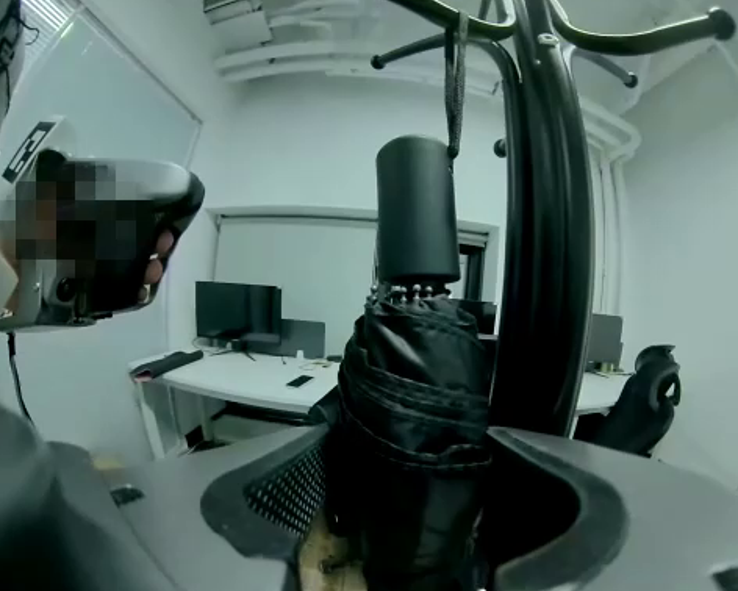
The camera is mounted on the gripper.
1. How far does the spot at pixel (621, 252) sit from the spot at pixel (214, 441)? (in m) Leave out the unit.
3.97
2. Quick sanity check: the spot at pixel (313, 277) more than 1.2m out from the camera?
Yes
3. Please give distance of the spot at pixel (271, 269) from the spot at pixel (430, 97). (in m) Leave out the unit.
1.91
4. For this image, determine the depth of the spot at pixel (214, 441). (in m) Leave out the unit.
1.59
5. Let me know the depth of the spot at pixel (271, 269). (in m) Leave out the unit.
1.81
6. Please tell me the depth of the spot at pixel (493, 114) as seen from the camera. (in m) Leave out the unit.
1.59
